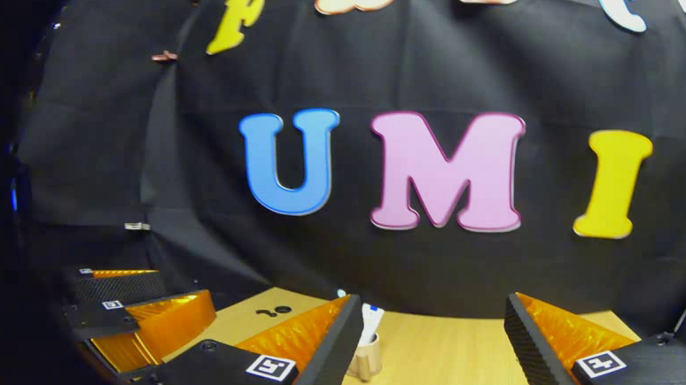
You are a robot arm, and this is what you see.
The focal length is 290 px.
(1) Could you check which is nearer to the camera, pixel <290, 111> or pixel <519, 251>?
Solution: pixel <519, 251>
(2) How far off is pixel <648, 315> from whoever took this picture (m)? Number only.
Solution: 0.38
(3) From where this photo was taken, how far away is pixel <314, 118> (m)? Number only.
Solution: 0.72
(4) How far from the camera would you say pixel <439, 21> is (m)? Number only.
Solution: 0.58
(5) depth of pixel <276, 176>
Give it in m. Number only.
Solution: 0.77
(6) depth of pixel <434, 216>
Give it in m. Number only.
Solution: 0.64
(7) Let me check the distance from pixel <314, 118> to pixel <439, 21>. Give it in m. Number only.
Solution: 0.43
